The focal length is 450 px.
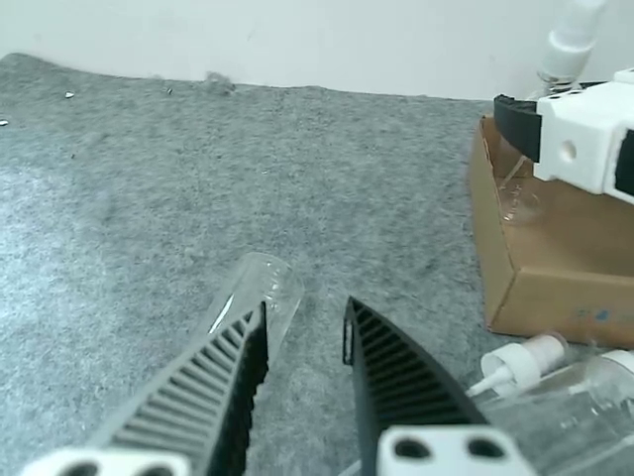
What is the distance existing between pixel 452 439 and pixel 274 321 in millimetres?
188

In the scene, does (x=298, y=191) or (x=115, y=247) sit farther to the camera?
(x=298, y=191)

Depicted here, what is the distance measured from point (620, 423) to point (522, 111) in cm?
16.1

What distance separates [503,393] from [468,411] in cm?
15.1

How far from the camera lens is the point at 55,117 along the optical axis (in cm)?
42.6

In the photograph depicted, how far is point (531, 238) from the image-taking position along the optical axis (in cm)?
29.9

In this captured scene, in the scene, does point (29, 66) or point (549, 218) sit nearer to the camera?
point (549, 218)

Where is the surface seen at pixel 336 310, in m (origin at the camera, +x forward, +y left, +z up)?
(0.263, -0.012, -0.042)

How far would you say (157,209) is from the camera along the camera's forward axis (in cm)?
33.1

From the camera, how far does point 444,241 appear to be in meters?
0.301

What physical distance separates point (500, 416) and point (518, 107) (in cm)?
16.2

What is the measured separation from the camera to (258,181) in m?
0.350

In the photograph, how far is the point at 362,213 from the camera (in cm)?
32.2

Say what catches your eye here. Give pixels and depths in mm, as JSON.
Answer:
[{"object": "spray-topped bottle", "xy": [580, 402], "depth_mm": 221}]

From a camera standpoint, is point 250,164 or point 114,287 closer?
point 114,287

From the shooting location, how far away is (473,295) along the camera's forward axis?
269 millimetres

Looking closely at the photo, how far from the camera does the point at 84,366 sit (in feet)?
0.795

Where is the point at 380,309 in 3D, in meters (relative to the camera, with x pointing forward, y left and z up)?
(0.263, -0.038, -0.041)
